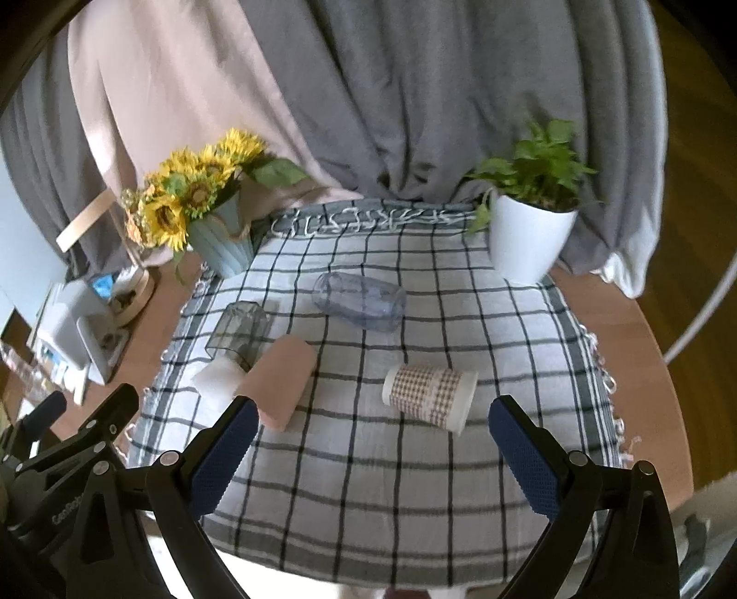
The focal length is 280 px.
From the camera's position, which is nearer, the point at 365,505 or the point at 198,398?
the point at 365,505

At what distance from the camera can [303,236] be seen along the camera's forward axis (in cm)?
57.1

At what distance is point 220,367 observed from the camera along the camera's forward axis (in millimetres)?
311

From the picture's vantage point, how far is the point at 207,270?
546mm

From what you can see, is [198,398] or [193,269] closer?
[198,398]

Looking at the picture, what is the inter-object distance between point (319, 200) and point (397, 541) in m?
0.605

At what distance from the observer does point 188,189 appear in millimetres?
321

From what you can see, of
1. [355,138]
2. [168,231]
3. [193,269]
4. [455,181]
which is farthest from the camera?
[193,269]

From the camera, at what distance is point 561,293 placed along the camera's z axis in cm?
38.9

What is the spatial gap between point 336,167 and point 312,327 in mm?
360

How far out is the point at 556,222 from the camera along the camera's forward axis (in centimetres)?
30.9

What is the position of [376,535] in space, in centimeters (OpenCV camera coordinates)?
(0.4, 22.4, 22.7)

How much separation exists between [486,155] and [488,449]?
19.92 inches

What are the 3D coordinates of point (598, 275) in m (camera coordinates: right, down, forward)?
(0.443, -0.080, 0.422)

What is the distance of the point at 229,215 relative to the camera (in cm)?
42.3

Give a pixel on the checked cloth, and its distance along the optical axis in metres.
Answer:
(369, 461), 0.283 metres

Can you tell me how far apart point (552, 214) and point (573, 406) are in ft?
0.814

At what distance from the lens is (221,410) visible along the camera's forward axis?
0.299 m
